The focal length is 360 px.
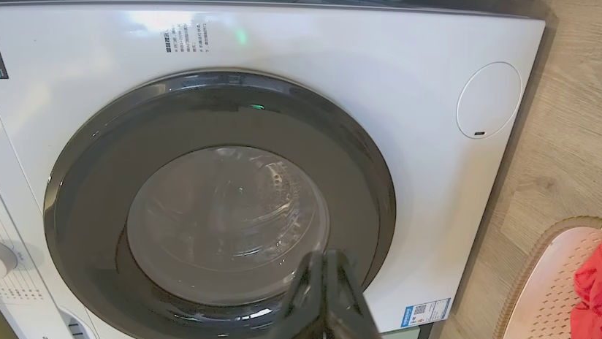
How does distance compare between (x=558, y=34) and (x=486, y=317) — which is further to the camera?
(x=486, y=317)

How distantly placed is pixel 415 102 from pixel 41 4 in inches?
18.08

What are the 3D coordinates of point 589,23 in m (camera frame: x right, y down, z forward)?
(0.391, -0.201, 0.474)

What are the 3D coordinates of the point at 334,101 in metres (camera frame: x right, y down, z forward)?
(0.045, -0.091, 0.493)

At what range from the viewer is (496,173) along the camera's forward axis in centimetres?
64.5

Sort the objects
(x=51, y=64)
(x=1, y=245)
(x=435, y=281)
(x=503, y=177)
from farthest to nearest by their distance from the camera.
(x=435, y=281) > (x=503, y=177) > (x=1, y=245) > (x=51, y=64)

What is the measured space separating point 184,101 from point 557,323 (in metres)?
0.551

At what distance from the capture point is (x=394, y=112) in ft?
1.699

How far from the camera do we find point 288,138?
0.479 meters

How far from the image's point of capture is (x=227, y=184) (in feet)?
1.748

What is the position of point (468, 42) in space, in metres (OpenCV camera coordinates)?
(0.232, -0.176, 0.500)

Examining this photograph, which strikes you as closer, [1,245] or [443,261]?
[1,245]

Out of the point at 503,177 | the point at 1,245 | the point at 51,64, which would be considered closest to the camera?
the point at 51,64

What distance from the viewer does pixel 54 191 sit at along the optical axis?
0.452 metres

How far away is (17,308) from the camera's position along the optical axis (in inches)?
21.50

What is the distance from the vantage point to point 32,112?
1.428 feet

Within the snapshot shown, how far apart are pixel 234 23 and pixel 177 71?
3.43 inches

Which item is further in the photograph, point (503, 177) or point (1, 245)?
point (503, 177)

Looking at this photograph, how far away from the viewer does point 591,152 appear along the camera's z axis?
0.471 metres

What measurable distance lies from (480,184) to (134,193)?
55.1 cm

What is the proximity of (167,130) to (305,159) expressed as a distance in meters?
0.179

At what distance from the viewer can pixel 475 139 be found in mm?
567

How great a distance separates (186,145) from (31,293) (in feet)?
1.137
